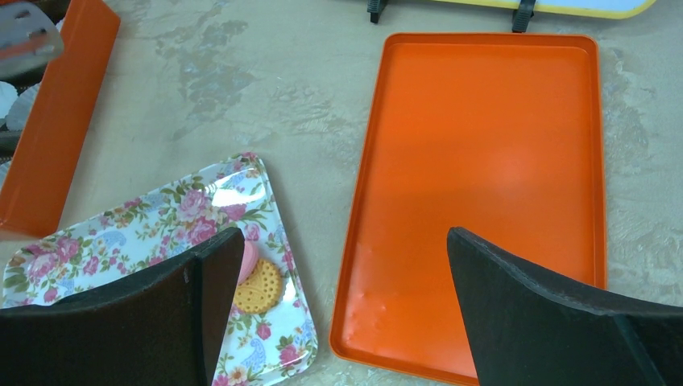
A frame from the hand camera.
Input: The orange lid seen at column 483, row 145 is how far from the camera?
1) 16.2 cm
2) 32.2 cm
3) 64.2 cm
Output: 2
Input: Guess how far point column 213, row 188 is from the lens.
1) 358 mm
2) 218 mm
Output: 1
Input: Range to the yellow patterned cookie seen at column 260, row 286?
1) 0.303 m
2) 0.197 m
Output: 1
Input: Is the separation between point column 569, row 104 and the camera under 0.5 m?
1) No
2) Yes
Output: 2
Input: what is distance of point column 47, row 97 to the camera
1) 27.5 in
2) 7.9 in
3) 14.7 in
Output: 3
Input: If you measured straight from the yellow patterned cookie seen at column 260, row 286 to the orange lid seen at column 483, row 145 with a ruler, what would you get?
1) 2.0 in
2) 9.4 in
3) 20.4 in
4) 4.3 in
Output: 2
